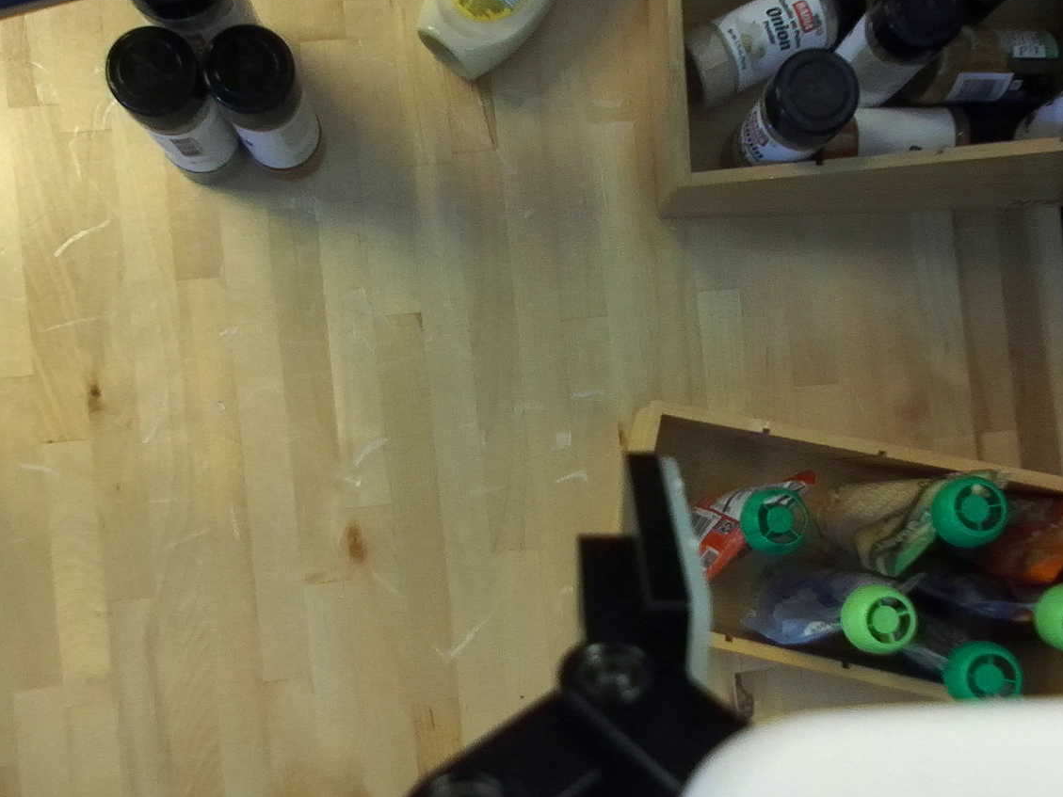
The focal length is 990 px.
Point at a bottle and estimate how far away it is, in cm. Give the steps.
Position in the image: (248, 68)
Edges: (225, 117), (301, 88)
Span in the image = sqrt((301 - 225)^2 + (117 - 88)^2) = 81 px
True span: about 4.1 cm
Distance = focal length * true span / span in the image = 990 * 4.1 / 81 = 50.1 cm
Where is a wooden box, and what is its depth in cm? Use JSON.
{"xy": [769, 188], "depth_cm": 55.7}
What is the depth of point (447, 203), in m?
0.598
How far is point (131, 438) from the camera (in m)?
0.580
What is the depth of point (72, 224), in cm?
57.9
